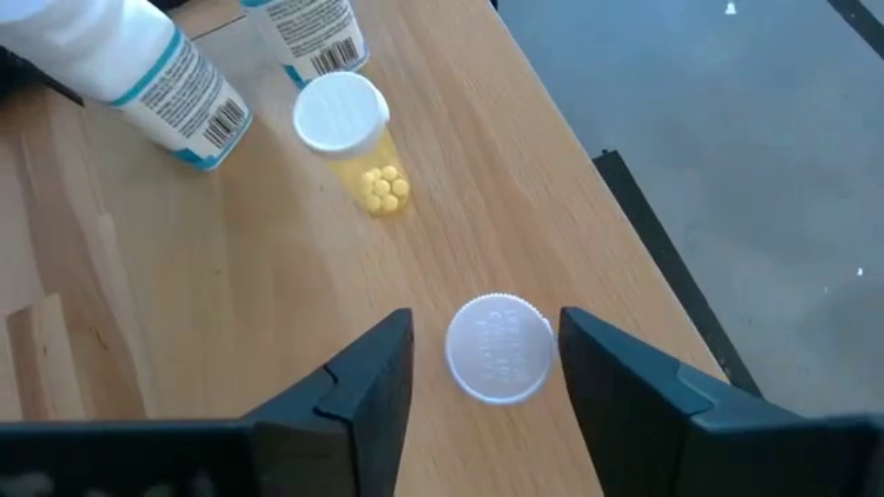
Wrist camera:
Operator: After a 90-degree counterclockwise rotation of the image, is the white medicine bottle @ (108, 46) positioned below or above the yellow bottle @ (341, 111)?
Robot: below
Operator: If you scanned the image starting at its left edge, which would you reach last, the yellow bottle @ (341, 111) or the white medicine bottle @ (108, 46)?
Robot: the yellow bottle
